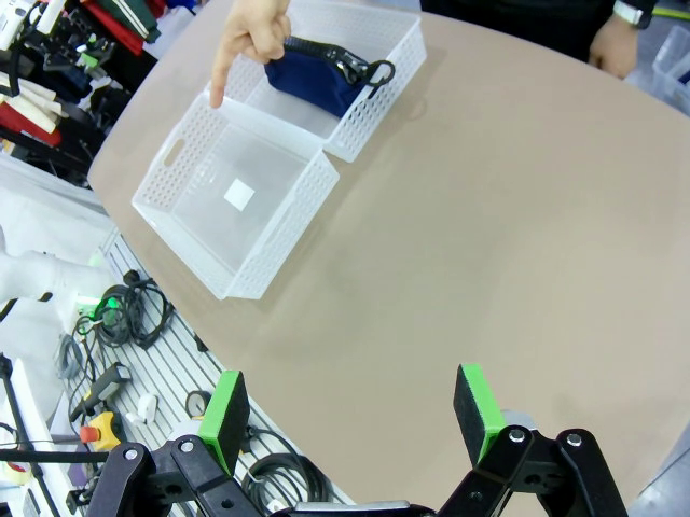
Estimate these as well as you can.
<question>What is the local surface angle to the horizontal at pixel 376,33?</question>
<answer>80°</answer>
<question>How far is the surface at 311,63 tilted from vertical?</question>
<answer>11°</answer>
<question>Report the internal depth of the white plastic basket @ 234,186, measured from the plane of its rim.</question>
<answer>7.1 cm</answer>
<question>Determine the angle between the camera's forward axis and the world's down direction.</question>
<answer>29°</answer>
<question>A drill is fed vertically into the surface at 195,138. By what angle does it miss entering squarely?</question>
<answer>79°</answer>
